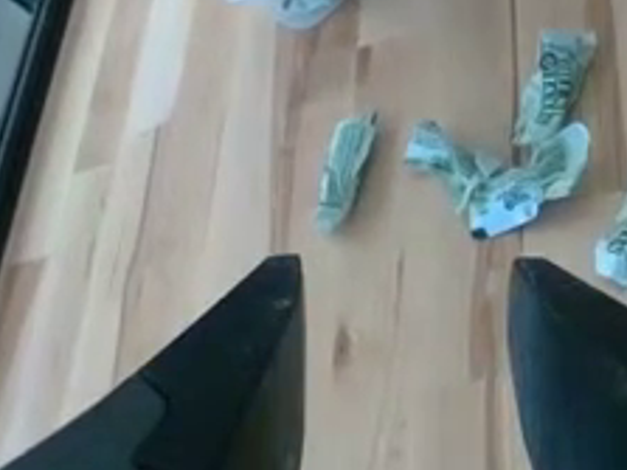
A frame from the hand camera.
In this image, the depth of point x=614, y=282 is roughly 0.321 meters.
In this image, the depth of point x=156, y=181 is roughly 0.515 meters.
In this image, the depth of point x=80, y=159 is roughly 0.574 meters.
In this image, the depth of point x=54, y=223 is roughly 0.563 meters.
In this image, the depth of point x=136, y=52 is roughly 0.584 meters.
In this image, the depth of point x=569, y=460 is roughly 0.089 meters.
